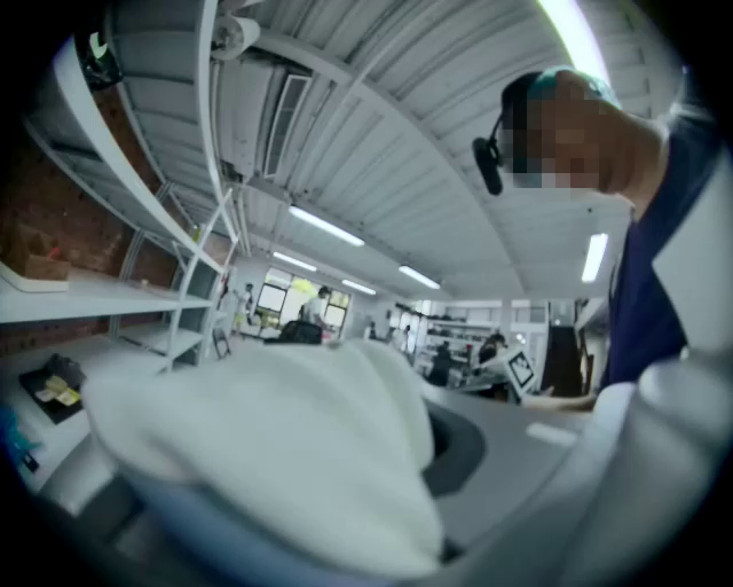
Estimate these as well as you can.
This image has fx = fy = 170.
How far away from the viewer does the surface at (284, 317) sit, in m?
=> 4.952m
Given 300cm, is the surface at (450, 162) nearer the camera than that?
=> yes
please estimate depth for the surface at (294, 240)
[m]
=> 3.983m
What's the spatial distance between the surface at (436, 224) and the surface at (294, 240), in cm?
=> 328.0cm
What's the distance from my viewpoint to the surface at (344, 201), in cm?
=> 234.2cm
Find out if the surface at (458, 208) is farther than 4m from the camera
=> no
